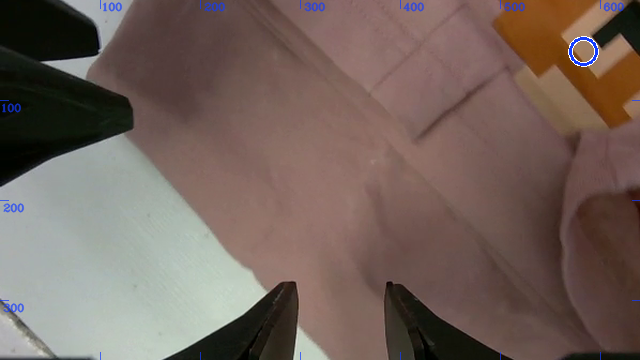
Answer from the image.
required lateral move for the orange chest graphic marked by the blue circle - Right
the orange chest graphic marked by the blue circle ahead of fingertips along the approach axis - 2.5 inches
